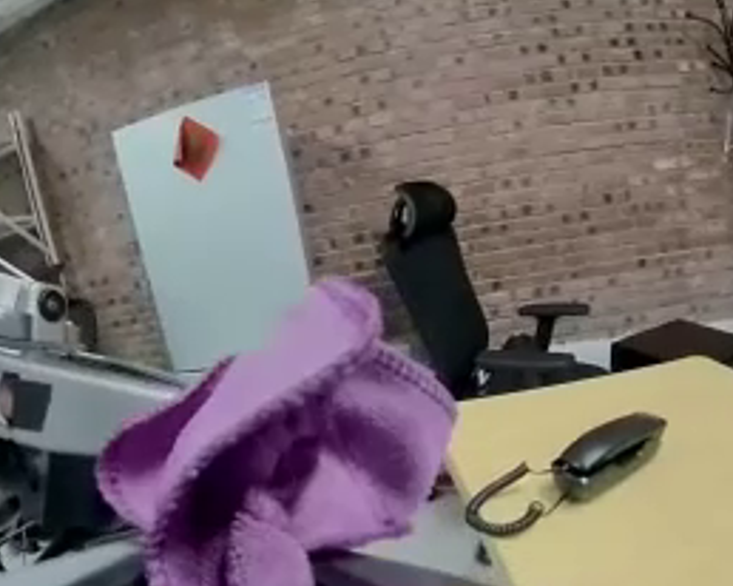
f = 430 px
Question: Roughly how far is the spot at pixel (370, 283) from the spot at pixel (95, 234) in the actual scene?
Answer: Roughly 130 cm

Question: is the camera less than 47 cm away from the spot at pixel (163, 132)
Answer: No

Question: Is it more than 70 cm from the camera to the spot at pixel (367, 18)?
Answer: Yes

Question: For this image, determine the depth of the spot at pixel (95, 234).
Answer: Roughly 174 cm

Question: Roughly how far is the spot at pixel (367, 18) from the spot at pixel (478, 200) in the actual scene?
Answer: Roughly 84 cm

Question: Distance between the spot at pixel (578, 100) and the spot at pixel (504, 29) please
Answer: Roughly 40 cm

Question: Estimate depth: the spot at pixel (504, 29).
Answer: Roughly 166 cm

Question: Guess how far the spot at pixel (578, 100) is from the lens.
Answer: Roughly 172 cm

